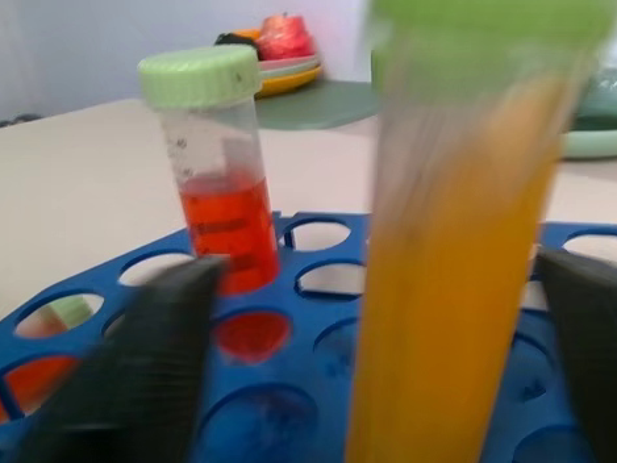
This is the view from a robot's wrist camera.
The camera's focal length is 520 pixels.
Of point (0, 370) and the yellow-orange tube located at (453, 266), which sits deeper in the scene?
point (0, 370)

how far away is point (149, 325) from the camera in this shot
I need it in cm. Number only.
7.5

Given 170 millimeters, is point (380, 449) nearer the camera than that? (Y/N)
Y

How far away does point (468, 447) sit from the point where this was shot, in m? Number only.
0.091

